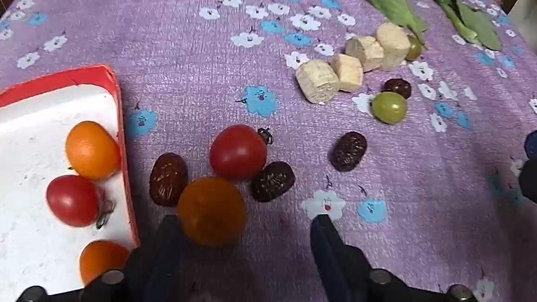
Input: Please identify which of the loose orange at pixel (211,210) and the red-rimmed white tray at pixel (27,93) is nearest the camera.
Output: the loose orange
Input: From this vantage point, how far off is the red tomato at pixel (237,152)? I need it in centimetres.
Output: 16 centimetres
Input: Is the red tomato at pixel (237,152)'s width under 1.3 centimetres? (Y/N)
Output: N
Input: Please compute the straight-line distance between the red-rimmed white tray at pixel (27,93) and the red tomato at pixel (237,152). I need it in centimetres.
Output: 16 centimetres
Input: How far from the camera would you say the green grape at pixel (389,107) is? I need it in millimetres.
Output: 189 millimetres
